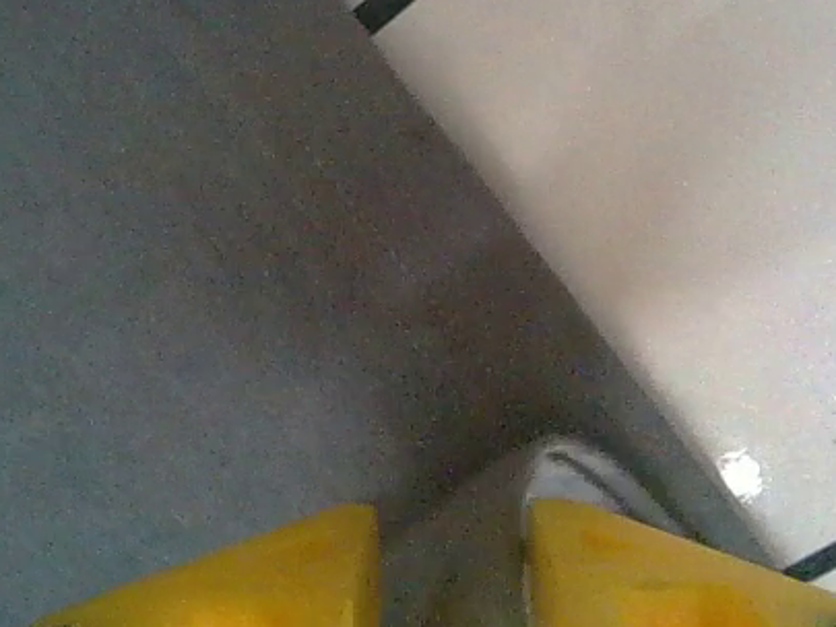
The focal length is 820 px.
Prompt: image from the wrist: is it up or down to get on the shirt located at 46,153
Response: up

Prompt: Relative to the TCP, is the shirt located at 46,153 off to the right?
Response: nope

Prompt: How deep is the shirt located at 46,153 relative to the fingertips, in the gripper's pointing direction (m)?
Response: 0.038

